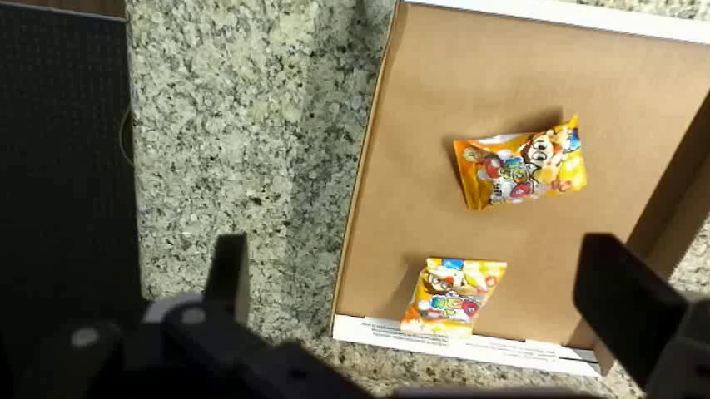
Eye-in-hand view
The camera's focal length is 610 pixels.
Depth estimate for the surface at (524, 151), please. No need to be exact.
Approx. 23in.

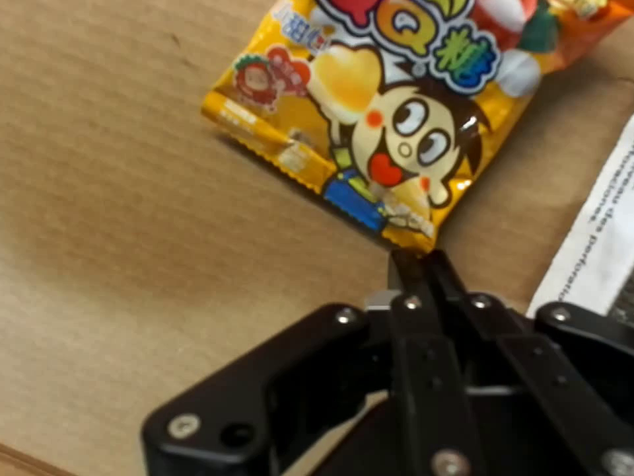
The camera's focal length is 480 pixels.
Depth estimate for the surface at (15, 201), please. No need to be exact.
Approx. 8in.

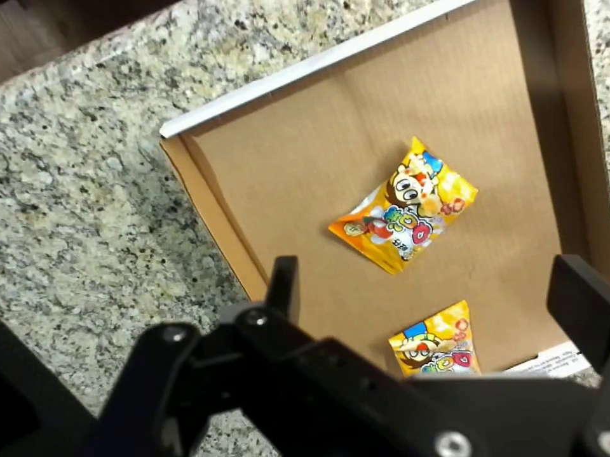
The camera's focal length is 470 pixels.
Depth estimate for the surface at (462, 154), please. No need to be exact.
Approx. 16in.

